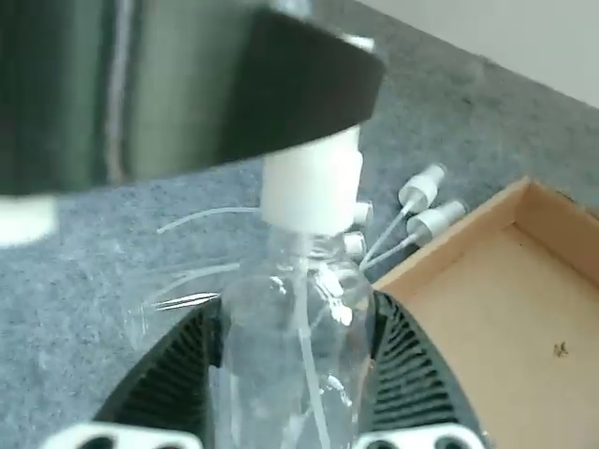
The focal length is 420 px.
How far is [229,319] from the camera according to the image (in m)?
0.105

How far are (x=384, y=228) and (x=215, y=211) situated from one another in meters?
0.119

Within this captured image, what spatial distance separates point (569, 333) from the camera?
245mm

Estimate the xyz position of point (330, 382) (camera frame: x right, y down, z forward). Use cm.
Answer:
(0.5, 3.8, 10.2)

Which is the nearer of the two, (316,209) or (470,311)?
(316,209)

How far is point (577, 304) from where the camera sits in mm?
257

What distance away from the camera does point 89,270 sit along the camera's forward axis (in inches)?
10.47

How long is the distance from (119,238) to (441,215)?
21.3cm

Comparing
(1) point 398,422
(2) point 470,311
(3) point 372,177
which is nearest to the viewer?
(1) point 398,422

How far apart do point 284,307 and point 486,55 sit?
42.2cm

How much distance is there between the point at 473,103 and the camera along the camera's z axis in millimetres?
382

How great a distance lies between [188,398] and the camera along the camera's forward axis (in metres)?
0.082

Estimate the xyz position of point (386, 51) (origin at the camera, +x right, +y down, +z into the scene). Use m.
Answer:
(0.079, -0.177, 0.434)

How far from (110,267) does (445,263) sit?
0.210 metres

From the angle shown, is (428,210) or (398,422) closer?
(398,422)

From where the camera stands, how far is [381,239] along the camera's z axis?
0.936 feet

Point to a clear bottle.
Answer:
(295, 354)

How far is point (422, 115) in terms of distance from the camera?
1.213 feet
